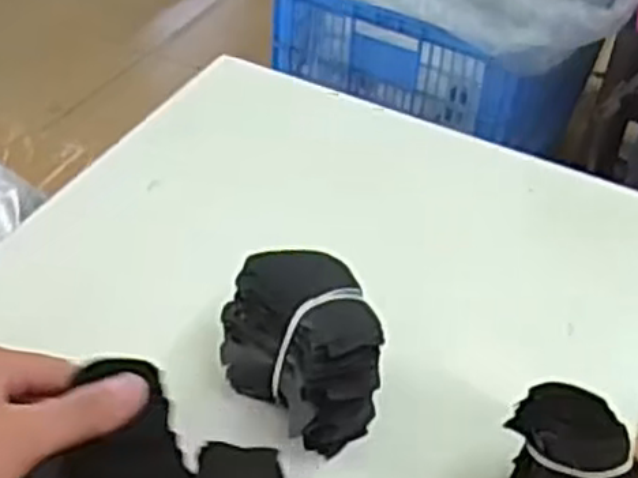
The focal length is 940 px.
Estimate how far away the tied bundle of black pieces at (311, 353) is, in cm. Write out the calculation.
Endpoints: (324, 253), (325, 458)
Actual size ≈ 10.9 cm
Apparent size = √((325 - 324)² + (458 - 253)²) = 205 px
Distance from the camera = focal length · actual size / apparent size = 940 · 10.9 / 205 = 50.0 cm
